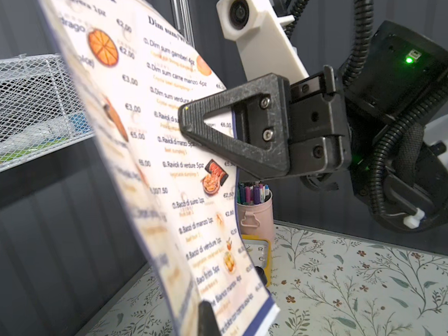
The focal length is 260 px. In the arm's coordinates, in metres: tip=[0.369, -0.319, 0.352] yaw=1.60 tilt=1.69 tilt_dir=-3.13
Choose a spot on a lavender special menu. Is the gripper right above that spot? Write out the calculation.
Lavender special menu: pixel (138, 71)
Going straight down, the gripper lands at: (196, 313)
Error right in the picture ≈ -0.014 m
Error up in the picture ≈ 0.064 m
Picture right, in the arm's axes = (cos(yaw), sin(yaw)) = (cos(1.60), sin(1.60)) = (-0.029, 1.000)
Picture up, in the arm's axes = (-sin(yaw), cos(yaw)) = (-1.000, -0.029)
Move = error right * picture right + error up * picture up = -0.014 * (-0.029, 1.000) + 0.064 * (-1.000, -0.029) = (-0.064, -0.016) m
Goal = tip + move = (0.369, -0.319) + (-0.064, -0.016) = (0.305, -0.335) m
Length of the move = sqrt((-0.064)^2 + (-0.016)^2) = 0.066 m
Lined up (within 0.02 m)? 0.066 >= 0.02, so no
